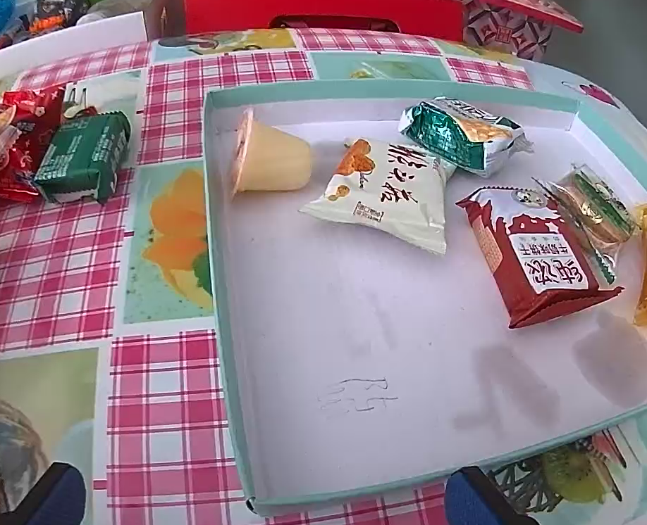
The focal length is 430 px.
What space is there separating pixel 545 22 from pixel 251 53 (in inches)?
19.95

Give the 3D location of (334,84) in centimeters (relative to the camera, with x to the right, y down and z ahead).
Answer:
(1.0, -11.6, 26.6)

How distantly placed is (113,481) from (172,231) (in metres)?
0.124

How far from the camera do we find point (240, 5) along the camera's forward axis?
16.59 inches

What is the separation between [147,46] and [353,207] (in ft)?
0.900

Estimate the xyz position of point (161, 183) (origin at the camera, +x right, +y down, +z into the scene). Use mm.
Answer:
(-90, -48, 233)

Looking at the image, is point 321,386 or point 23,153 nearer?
point 321,386

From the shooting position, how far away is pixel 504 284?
189mm

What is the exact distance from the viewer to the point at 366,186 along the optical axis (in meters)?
0.204

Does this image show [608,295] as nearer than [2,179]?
Yes

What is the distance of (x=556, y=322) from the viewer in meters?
0.185

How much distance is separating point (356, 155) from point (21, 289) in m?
0.181

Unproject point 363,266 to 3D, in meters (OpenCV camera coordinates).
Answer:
(0.018, 0.002, 0.197)

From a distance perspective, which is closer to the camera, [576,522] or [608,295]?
[576,522]

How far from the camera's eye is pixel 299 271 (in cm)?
19.3

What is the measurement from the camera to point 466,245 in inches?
8.32

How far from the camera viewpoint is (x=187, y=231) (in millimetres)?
209

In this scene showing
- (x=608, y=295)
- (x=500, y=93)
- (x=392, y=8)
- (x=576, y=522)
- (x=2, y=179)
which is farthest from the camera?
(x=392, y=8)

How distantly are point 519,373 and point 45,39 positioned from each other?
0.485 meters

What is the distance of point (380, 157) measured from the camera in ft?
0.720

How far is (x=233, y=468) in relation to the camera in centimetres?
13.6

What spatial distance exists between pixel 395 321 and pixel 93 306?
132 mm

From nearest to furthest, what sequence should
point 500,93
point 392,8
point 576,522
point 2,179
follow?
point 576,522, point 2,179, point 500,93, point 392,8
